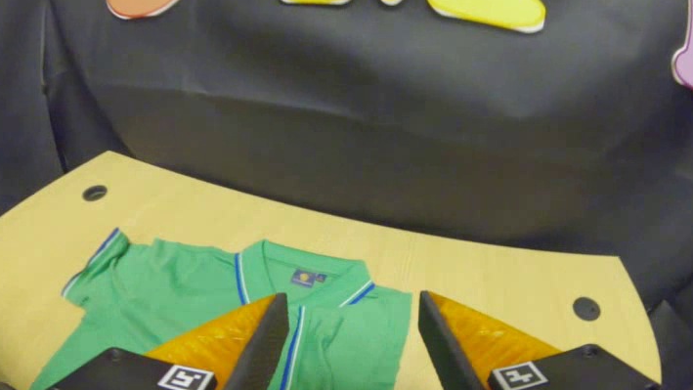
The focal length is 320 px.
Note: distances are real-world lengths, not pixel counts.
| direct distance the point at <504, 335>–the point at <304, 192> | 44.2cm. |
| range the point at <307, 21> to the point at <162, 261> | 41.6cm. |
| viewer distance to the point at <162, 261> | 36.4cm. |
| nearer of the point at <504, 335> and the point at <293, 125> | The point at <504, 335>. |
| the point at <174, 241> depth (from camera) | 40.4cm. |
| the point at <304, 192> distance from lens | 51.5cm. |
| Euclidean the point at <174, 241>–the point at <293, 125> | 26.4cm. |
